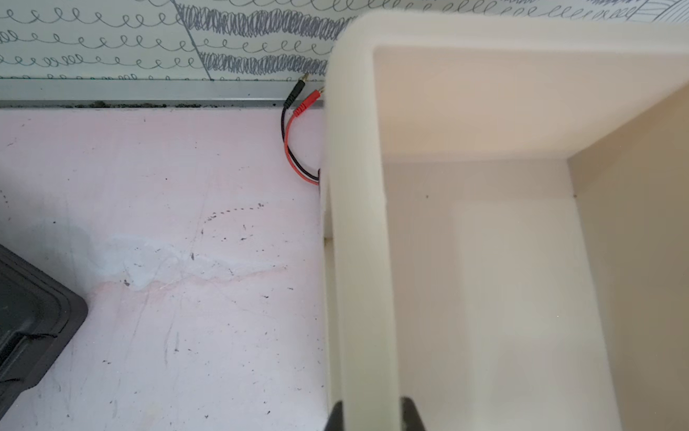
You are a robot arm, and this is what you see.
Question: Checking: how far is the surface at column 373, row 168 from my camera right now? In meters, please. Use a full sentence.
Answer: The surface at column 373, row 168 appears at a camera distance of 0.082m.

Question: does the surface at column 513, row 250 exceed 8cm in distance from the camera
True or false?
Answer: true

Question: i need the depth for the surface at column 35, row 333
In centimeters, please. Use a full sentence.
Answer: From the lens, the surface at column 35, row 333 is about 26.6cm away.

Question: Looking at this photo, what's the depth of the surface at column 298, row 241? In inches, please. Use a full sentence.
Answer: Relative to the camera, the surface at column 298, row 241 sits at a depth of 13.6in.

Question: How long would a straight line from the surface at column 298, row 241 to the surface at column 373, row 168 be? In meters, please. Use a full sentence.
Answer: The 3D distance between the surface at column 298, row 241 and the surface at column 373, row 168 comes to 0.269m.

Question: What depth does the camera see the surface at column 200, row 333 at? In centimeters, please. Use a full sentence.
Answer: The z-distance from the camera to the surface at column 200, row 333 is 32.1cm.

